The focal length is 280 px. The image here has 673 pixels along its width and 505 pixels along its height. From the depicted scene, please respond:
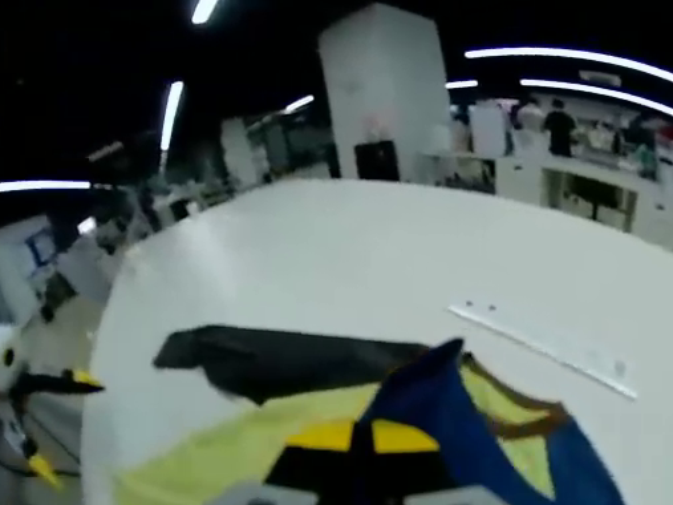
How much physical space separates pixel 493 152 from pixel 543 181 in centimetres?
48.0

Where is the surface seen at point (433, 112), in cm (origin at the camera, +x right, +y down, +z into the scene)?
(101.8, -157.7, 266.1)

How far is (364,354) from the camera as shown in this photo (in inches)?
11.99

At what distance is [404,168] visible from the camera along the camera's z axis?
2.612 m

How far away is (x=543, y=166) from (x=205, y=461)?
2.333 m

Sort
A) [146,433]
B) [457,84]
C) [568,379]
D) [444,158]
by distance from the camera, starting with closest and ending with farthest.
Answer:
[568,379] → [146,433] → [444,158] → [457,84]

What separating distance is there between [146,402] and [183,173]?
5.289 m

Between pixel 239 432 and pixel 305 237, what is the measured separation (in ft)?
1.776

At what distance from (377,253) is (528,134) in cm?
199.1

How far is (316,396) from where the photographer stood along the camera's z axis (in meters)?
0.259

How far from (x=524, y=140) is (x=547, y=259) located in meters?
1.879

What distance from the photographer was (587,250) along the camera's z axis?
42.3 cm

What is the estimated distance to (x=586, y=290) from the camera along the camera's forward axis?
1.035 feet

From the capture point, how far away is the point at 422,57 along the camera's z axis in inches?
94.75

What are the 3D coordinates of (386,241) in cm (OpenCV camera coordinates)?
(11.0, -2.5, 60.6)

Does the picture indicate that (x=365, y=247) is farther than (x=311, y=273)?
Yes

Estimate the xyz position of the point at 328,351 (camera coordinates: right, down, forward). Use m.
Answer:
(-0.010, 0.119, 0.320)

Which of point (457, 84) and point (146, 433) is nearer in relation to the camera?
point (146, 433)

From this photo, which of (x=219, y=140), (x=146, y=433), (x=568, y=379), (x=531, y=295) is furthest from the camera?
(x=219, y=140)

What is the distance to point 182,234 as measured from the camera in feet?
3.731

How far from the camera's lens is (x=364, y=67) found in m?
2.390

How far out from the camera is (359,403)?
242mm

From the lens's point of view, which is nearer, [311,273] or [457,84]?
[311,273]
